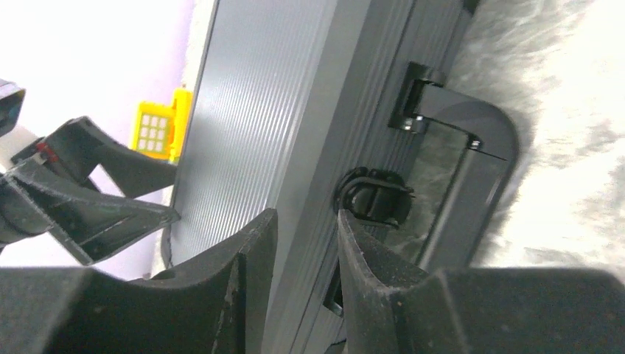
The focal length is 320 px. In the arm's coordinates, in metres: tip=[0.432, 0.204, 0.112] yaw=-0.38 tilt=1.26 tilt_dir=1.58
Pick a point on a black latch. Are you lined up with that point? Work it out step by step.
Black latch: at (374, 195)
Spot straight below the gripper: (392, 221)
Offset right in the picture ≈ 0.001 m
Offset up in the picture ≈ 0.013 m
Picture right, in the arm's axes = (cos(yaw), sin(yaw)) = (cos(-0.38), sin(-0.38)) = (0.929, -0.371)
Picture up, in the arm's axes = (-sin(yaw), cos(yaw)) = (0.371, 0.929)
Move = offset right * picture right + offset up * picture up = 0.001 * (0.929, -0.371) + 0.013 * (0.371, 0.929) = (0.006, 0.012) m
Target = tip + move = (0.432, 0.204) + (0.006, 0.012) = (0.438, 0.216) m
Length of the move = sqrt(0.006^2 + 0.012^2) = 0.013 m
Lined up (within 0.02 m)? 0.013 < 0.02, so yes
